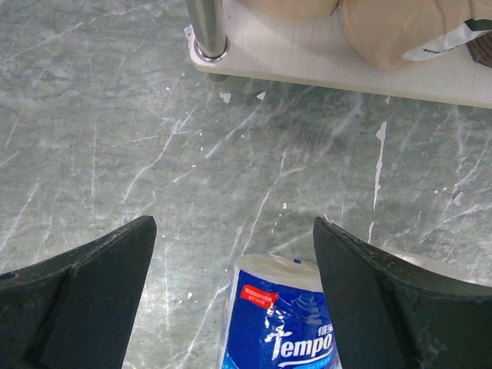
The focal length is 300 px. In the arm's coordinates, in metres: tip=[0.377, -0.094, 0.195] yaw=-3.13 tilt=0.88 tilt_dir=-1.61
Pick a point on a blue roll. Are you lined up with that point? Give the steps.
Blue roll: pixel (281, 324)
Where the gripper would land if it went straight down: (240, 204)
Gap right in the picture: about 0.030 m
Gap up in the picture: about -0.087 m
Picture right, in the arm's axes = (cos(yaw), sin(yaw)) = (cos(-3.13), sin(-3.13)) = (-1.000, -0.012)
Picture up, in the arm's axes = (-sin(yaw), cos(yaw)) = (0.012, -1.000)
Move = gap right * picture right + gap up * picture up = 0.030 * (-1.000, -0.012) + (-0.087) * (0.012, -1.000) = (-0.031, 0.087) m
Target = tip + move = (0.377, -0.094) + (-0.031, 0.087) = (0.346, -0.007) m
Distance to move = sqrt((-0.031)^2 + 0.087^2) = 0.092 m
Lined up (within 0.02 m)? 0.092 >= 0.02, so no
